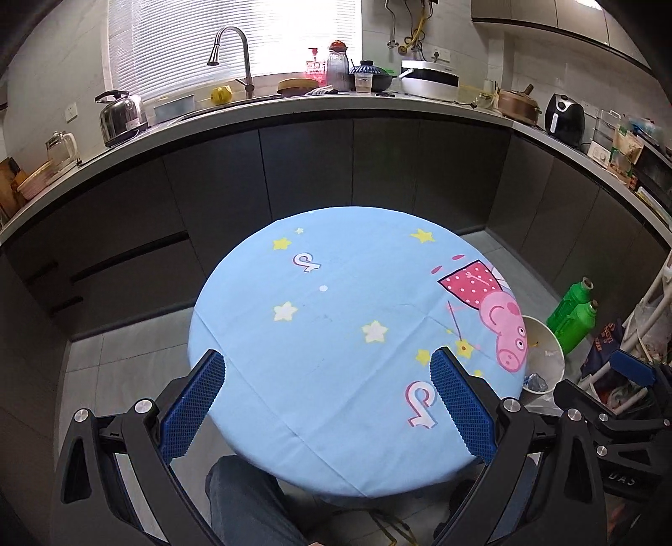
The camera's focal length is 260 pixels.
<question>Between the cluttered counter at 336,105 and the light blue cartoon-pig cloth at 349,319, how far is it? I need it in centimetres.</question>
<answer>75.7 cm.</answer>
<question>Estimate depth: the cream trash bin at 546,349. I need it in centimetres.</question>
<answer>43.4 cm.</answer>
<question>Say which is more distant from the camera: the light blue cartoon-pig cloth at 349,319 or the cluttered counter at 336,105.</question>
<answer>The cluttered counter.</answer>
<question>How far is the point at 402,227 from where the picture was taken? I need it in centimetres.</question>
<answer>53.5 cm.</answer>
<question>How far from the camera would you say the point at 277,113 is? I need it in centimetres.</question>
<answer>69.6 cm.</answer>
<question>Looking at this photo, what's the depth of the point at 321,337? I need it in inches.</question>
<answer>13.9 in.</answer>
